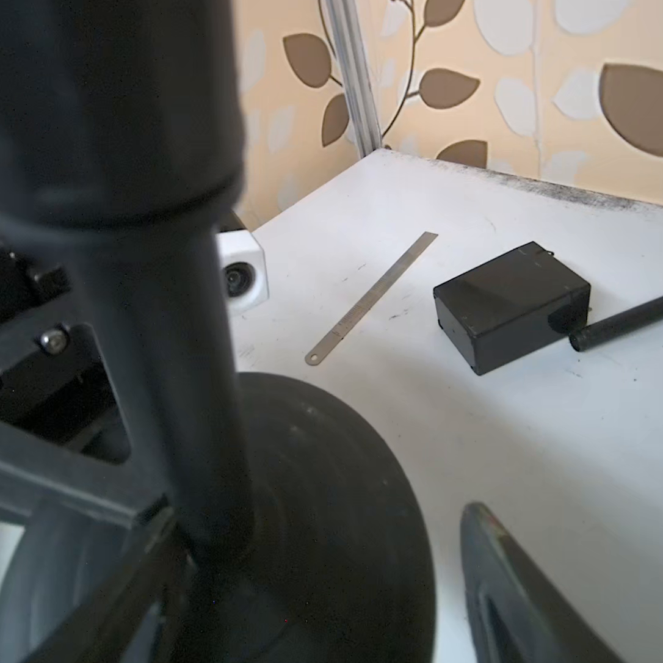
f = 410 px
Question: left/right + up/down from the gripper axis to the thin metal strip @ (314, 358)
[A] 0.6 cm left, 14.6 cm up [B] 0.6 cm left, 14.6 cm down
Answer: B

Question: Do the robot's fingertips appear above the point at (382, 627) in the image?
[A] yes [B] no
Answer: A

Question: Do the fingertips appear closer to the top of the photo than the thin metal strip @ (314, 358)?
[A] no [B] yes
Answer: A

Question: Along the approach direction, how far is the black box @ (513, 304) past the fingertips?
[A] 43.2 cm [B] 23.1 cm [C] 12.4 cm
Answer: B

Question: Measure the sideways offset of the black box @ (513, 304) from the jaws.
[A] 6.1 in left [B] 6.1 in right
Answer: B

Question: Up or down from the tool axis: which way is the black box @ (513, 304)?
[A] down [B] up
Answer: A

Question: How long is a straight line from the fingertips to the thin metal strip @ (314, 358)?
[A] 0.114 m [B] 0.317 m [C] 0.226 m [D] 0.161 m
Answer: B

